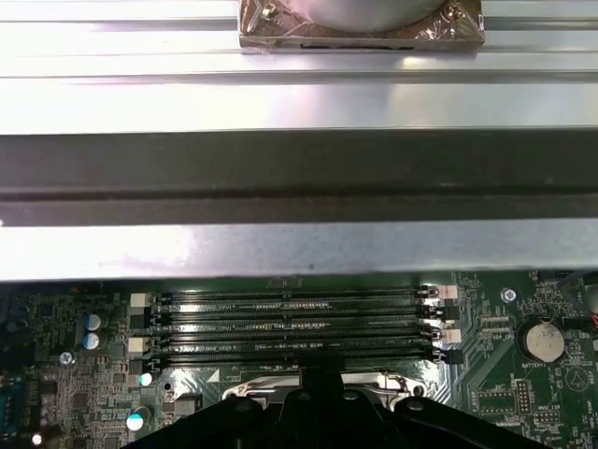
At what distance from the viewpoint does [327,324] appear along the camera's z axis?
19.2 centimetres

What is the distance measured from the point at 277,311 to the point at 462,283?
0.10 metres

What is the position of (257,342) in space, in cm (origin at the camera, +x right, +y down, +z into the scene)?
(-2.1, 5.8, 19.0)

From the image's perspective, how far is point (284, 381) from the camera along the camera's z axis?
0.19 metres

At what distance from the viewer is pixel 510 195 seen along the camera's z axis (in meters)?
0.05

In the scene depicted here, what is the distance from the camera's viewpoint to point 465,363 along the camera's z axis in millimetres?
193

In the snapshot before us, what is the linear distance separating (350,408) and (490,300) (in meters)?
0.13

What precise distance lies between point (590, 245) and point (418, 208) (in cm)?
2.4

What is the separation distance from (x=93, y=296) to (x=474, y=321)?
0.20m

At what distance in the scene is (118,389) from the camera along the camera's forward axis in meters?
0.18

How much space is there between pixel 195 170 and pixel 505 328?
20.2 cm

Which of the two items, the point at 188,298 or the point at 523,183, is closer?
the point at 523,183

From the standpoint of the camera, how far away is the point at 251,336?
0.624 ft

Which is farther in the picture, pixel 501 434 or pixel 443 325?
pixel 443 325

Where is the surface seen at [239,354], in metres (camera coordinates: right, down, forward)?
(-0.030, 0.064, 0.189)

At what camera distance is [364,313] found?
193 millimetres

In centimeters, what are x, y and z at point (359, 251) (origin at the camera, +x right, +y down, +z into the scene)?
(0.8, 0.3, 4.8)

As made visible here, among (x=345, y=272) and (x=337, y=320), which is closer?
(x=345, y=272)

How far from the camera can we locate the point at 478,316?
197 millimetres

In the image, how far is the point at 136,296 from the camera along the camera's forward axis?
6.90 inches

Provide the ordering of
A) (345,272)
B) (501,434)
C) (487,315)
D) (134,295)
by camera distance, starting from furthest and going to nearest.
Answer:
(487,315), (134,295), (501,434), (345,272)

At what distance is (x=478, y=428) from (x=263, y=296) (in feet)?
0.39

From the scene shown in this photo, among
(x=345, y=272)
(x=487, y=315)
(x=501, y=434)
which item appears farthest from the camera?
(x=487, y=315)
